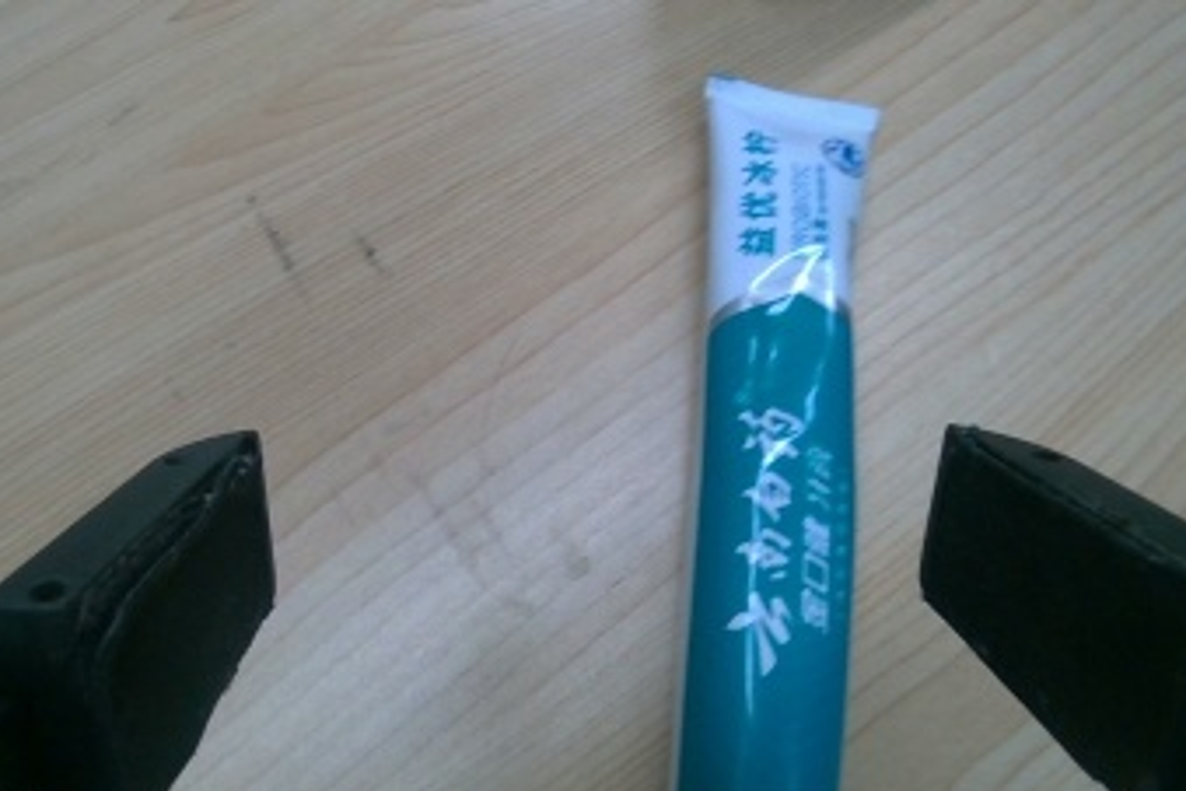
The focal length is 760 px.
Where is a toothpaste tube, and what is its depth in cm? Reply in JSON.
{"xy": [760, 698], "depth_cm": 13.6}
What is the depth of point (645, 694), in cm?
16.3
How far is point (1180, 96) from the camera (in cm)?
19.8
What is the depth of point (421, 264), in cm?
20.5
